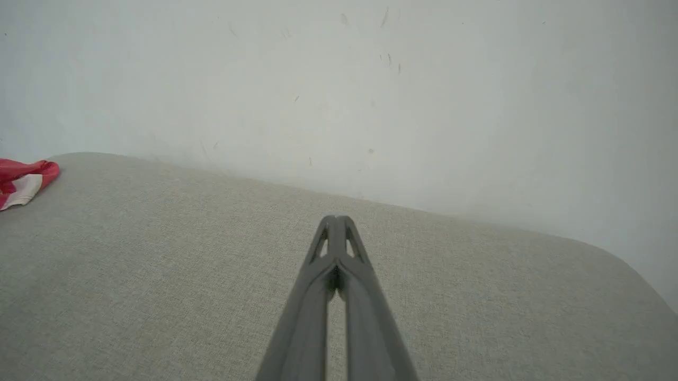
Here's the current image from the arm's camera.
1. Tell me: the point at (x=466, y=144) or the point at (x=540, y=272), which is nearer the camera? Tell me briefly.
The point at (x=540, y=272), it seems.
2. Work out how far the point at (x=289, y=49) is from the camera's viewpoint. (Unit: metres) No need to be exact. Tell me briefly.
Maybe 0.45 metres.
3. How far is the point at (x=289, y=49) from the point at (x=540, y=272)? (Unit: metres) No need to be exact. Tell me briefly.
0.51 metres or so.
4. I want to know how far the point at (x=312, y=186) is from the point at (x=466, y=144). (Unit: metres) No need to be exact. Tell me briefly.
0.33 metres or so.
